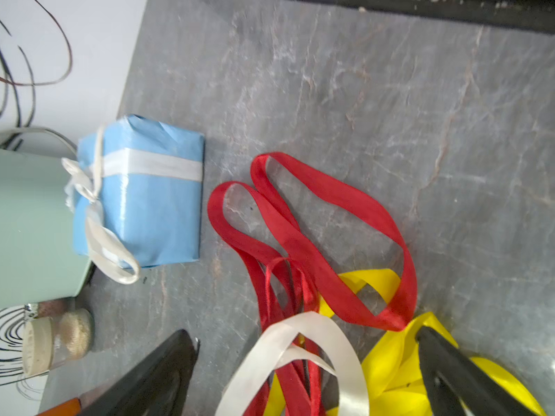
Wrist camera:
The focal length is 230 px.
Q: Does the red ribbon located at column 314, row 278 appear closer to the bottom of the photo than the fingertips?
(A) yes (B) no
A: B
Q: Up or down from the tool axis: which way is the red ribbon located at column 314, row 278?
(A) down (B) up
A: A
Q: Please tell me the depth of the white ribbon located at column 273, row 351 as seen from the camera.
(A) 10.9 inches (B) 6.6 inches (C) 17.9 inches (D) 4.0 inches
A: B
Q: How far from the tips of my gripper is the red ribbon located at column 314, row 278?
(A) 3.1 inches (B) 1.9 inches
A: A
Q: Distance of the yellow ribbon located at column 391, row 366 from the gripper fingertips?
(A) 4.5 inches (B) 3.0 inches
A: B
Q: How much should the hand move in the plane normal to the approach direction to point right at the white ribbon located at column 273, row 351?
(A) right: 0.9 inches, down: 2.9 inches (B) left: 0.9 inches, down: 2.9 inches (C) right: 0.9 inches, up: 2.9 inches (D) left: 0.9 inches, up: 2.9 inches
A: B
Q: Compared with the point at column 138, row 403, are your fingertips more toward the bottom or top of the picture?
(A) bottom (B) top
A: B
